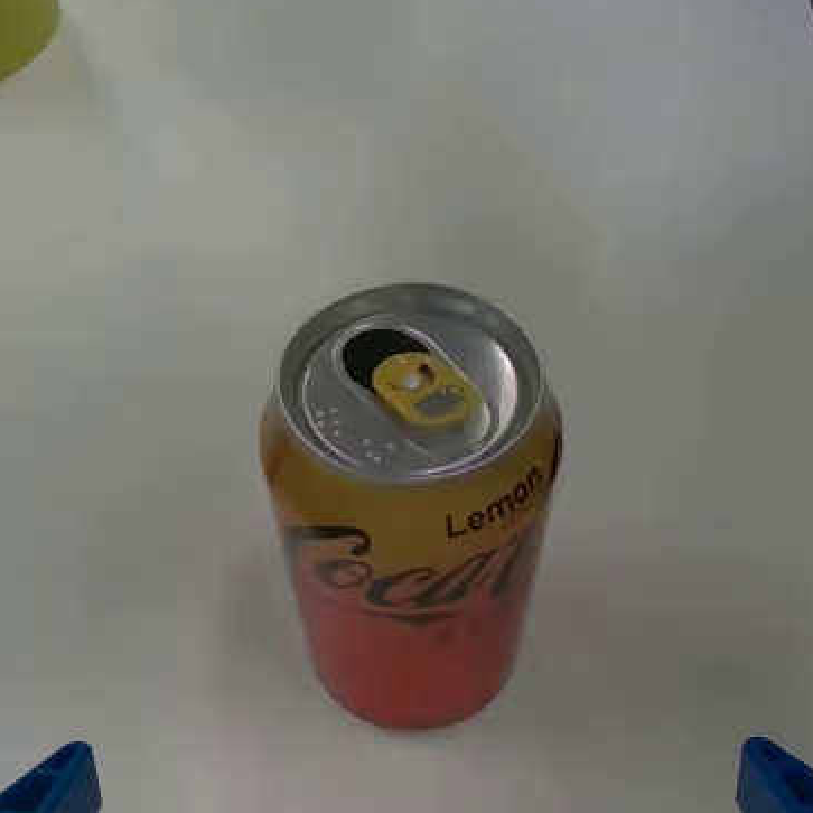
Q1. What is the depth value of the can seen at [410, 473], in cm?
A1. 17 cm

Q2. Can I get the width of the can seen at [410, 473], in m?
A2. 0.06 m

